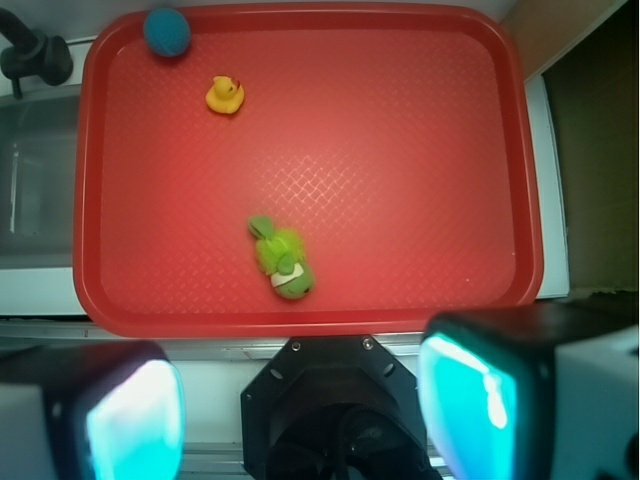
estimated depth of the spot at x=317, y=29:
31.7 cm
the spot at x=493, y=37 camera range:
30.9 cm
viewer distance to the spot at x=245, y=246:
29.9 cm
